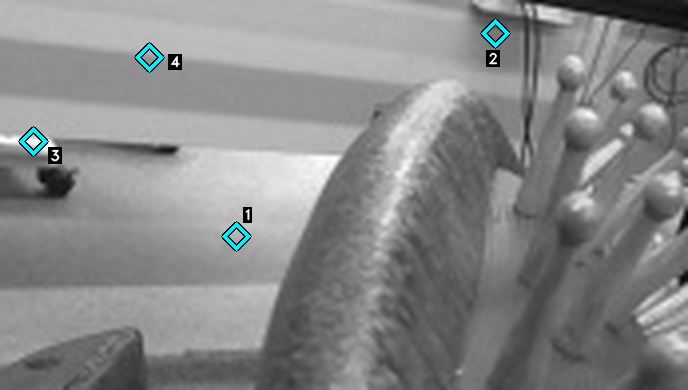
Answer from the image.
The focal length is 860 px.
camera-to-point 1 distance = 6 feet
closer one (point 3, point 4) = Point 4
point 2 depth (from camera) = 5 feet
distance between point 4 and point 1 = 2 feet
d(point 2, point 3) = 3 feet
